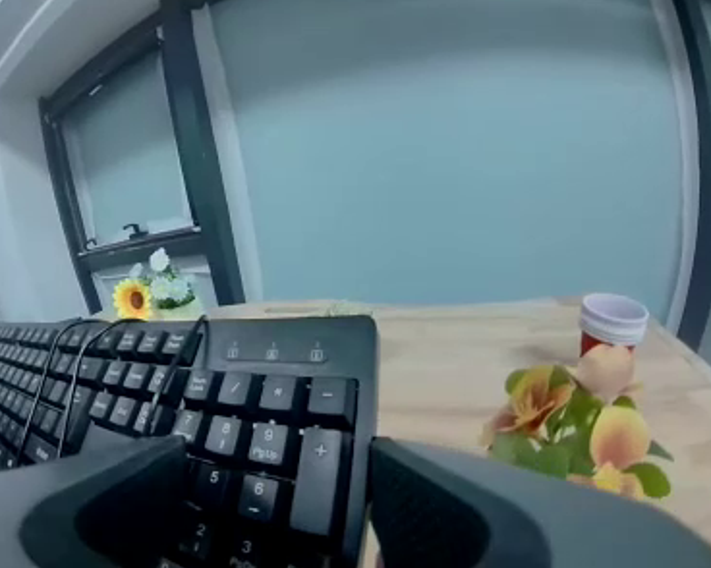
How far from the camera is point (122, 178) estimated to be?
3.094 feet

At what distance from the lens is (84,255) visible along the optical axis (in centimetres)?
101.9

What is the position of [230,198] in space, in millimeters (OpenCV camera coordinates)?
(-421, -308, 928)

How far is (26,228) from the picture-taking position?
0.76 meters

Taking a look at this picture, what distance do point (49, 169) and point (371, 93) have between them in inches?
58.34

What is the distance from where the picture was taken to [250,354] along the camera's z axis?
0.12 meters

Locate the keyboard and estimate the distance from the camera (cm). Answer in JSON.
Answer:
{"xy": [269, 458], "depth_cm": 9.5}

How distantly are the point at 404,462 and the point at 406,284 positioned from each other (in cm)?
88.1

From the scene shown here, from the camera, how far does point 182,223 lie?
3.235ft

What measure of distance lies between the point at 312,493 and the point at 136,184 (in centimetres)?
132.1

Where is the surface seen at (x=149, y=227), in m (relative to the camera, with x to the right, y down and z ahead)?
(-0.846, -0.254, 1.008)

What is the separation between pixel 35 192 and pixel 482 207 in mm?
1809

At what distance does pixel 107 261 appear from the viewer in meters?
1.04

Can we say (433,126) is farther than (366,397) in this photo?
Yes

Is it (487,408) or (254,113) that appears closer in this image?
(487,408)

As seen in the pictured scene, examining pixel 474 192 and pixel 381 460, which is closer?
pixel 381 460

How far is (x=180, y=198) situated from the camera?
94.8 cm

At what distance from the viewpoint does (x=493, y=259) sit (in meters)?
0.89
